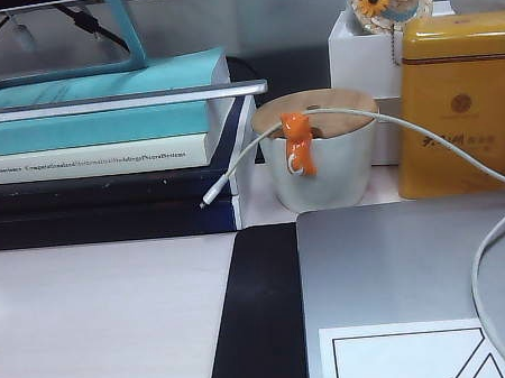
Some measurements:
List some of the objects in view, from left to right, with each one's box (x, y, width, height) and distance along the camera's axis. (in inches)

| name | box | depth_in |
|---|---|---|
| white cup | [260, 120, 116, 93] | 15.7 |
| orange cat figurine | [281, 113, 35, 63] | 14.6 |

